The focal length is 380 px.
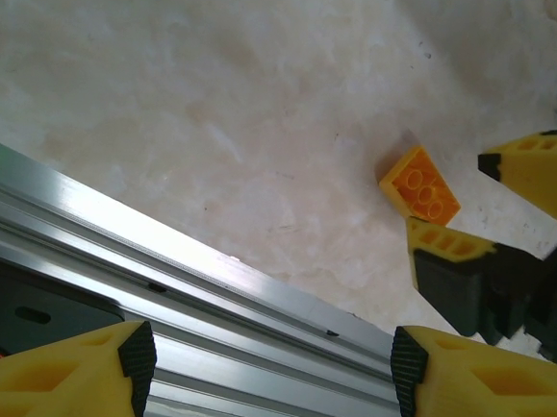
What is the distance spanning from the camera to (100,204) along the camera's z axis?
0.640ft

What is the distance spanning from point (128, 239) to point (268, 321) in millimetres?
111

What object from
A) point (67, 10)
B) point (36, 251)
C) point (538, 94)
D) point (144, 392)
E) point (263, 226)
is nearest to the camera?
point (144, 392)

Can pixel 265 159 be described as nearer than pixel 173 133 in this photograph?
No

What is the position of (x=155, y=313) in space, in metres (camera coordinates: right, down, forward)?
(-0.073, 0.063, 0.223)

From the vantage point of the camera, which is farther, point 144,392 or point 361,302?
point 361,302

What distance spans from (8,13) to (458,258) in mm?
226

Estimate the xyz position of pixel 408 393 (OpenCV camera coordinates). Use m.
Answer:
(0.029, 0.042, 0.085)

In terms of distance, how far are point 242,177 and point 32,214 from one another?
0.359 ft

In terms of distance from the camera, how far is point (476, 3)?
0.246m

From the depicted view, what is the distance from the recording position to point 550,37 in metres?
0.283

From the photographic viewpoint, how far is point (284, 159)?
223 millimetres

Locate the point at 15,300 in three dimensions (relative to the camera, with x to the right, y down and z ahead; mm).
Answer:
(-127, 45, 180)

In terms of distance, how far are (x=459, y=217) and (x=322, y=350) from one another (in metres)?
0.150

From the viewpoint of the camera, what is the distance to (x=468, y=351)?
75 millimetres

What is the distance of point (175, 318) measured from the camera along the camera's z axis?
0.230m

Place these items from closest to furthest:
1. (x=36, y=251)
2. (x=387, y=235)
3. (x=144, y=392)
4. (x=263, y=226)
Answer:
(x=144, y=392), (x=36, y=251), (x=263, y=226), (x=387, y=235)

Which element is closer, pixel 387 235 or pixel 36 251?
pixel 36 251

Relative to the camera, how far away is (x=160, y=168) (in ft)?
0.642

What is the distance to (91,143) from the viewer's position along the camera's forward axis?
17.9 centimetres

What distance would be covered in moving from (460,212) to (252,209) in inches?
6.95

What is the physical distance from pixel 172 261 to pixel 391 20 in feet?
0.636

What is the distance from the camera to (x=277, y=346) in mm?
269
